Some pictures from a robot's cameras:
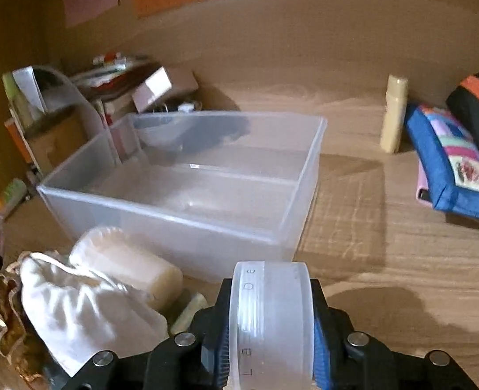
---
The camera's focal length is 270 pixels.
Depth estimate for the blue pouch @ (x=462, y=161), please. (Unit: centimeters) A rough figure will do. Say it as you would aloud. eighteen centimetres
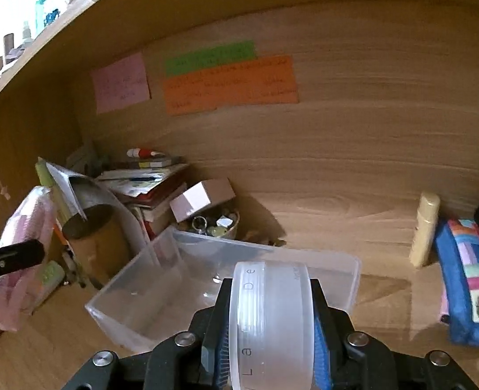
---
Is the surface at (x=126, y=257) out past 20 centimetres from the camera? yep
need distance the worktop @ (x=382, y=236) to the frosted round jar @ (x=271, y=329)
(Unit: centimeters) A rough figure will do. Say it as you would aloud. thirty-four centimetres
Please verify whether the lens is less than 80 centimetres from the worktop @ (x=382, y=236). yep
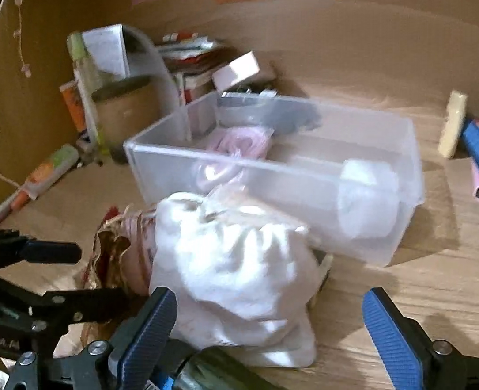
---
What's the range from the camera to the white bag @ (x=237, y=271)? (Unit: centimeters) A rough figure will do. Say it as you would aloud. eleven centimetres
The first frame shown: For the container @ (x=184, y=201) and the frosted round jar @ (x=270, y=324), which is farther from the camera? the container
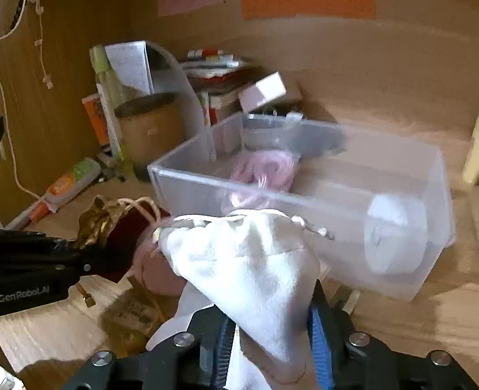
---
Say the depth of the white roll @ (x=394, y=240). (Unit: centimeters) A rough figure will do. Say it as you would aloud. fifteen centimetres
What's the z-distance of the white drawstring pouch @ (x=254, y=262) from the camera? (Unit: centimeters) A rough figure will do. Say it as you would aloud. ten centimetres
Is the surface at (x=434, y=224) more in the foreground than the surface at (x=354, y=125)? yep
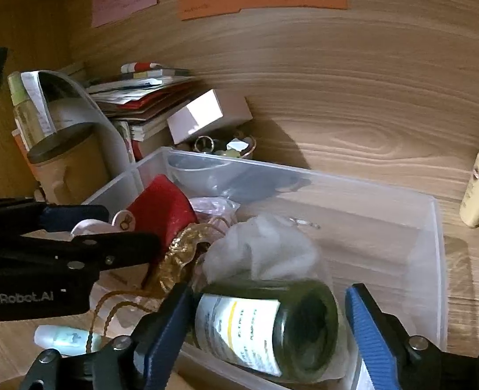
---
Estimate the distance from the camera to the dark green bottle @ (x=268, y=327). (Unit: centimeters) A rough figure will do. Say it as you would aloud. eight centimetres
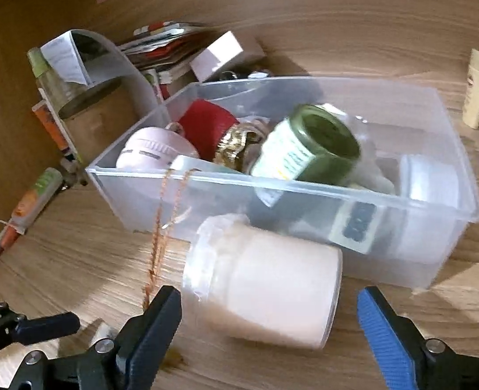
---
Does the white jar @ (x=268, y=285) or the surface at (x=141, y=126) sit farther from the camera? the surface at (x=141, y=126)
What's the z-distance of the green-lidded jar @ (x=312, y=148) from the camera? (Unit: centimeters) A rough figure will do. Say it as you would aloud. twelve centimetres
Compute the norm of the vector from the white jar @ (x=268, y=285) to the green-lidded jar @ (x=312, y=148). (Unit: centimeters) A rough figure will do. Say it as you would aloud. six centimetres
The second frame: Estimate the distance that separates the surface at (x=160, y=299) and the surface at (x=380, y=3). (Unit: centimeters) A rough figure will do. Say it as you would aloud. forty-six centimetres
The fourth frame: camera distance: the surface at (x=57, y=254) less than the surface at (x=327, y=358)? nope
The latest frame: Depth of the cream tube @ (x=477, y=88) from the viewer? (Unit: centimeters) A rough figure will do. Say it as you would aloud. twenty-one centimetres
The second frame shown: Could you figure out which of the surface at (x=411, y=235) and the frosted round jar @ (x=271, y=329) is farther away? the surface at (x=411, y=235)
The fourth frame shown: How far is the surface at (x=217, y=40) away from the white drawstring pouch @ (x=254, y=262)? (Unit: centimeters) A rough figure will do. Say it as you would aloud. forty-three centimetres
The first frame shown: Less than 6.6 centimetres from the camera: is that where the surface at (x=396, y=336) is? nope
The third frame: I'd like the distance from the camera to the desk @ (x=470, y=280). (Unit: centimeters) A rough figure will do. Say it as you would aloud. sixteen centimetres
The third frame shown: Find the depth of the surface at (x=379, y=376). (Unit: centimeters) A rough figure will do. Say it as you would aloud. twelve centimetres
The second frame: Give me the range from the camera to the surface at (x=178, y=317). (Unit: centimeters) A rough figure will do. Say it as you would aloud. thirty-one centimetres
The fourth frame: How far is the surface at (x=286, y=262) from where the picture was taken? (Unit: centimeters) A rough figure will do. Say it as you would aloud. ten centimetres
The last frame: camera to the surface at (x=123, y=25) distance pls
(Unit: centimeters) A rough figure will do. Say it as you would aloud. thirty-seven centimetres
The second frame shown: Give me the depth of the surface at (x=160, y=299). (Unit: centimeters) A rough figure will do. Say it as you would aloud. thirty-four centimetres
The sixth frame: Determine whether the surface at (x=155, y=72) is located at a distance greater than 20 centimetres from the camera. yep
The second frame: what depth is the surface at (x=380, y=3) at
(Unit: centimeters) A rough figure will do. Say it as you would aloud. twenty-three centimetres
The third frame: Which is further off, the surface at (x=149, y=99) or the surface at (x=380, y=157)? the surface at (x=149, y=99)
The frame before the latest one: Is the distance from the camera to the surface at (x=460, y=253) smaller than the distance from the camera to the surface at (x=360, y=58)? yep
